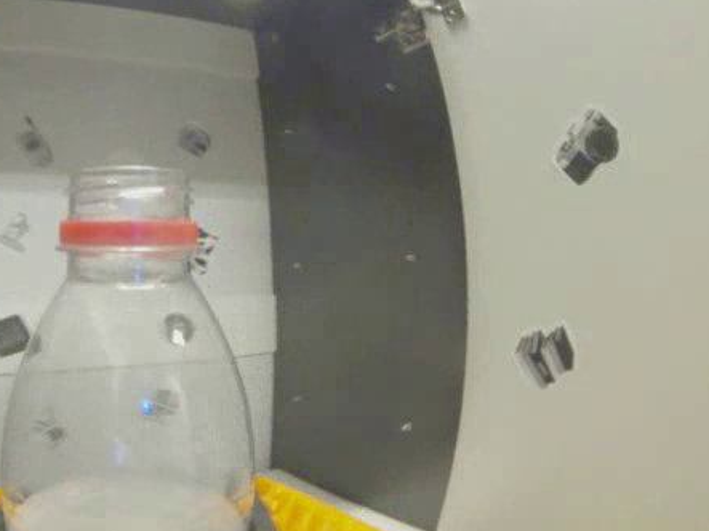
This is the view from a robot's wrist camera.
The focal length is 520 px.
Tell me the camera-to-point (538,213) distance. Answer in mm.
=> ~333 mm
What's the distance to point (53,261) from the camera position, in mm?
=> ~418 mm
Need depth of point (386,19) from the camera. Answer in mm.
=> ~416 mm
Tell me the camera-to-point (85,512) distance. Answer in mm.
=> ~82 mm
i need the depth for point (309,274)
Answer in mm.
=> ~540 mm
